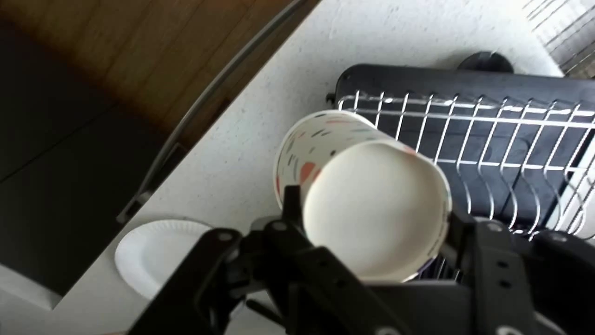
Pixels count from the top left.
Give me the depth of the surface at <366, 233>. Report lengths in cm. Its depth is about 16.5 cm.
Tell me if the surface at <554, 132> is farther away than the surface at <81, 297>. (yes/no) No.
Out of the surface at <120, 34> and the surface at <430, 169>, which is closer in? Pretty sure it's the surface at <430, 169>.
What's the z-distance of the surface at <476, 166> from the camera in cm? The depth is 39.2 cm.
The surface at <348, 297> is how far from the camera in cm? About 8.0 cm.
